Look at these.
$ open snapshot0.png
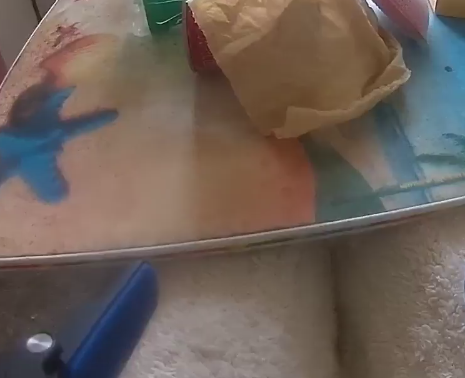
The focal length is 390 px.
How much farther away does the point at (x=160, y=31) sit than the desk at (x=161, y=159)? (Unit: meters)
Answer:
about 0.088 metres
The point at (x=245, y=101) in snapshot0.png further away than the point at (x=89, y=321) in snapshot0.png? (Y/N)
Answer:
Y
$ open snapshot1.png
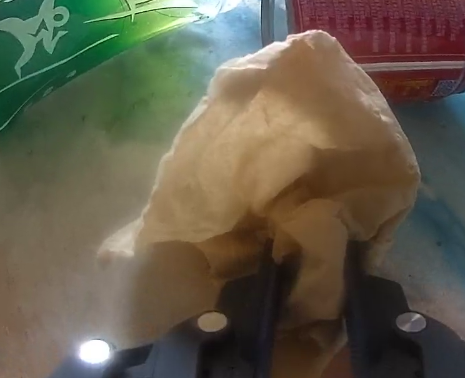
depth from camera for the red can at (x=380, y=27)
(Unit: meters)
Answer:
about 0.118 metres
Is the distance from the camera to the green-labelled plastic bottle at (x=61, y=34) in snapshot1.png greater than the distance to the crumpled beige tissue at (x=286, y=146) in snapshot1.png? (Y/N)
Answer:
Y
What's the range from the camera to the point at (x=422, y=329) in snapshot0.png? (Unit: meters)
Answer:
about 0.173 metres
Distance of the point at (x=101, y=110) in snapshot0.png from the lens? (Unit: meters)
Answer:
about 0.268 metres
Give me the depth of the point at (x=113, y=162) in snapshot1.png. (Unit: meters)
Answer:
about 0.158 metres
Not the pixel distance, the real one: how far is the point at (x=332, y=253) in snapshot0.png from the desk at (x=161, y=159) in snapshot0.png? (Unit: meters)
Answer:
about 0.117 metres
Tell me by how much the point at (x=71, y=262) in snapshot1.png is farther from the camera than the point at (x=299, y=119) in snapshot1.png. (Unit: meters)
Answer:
about 0.043 metres
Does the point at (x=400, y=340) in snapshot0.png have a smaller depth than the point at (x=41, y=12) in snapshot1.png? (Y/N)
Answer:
N
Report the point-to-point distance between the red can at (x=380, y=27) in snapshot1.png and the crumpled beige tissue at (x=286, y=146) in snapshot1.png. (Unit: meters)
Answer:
about 0.065 metres
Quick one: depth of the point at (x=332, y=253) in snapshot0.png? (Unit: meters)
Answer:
about 0.224 metres
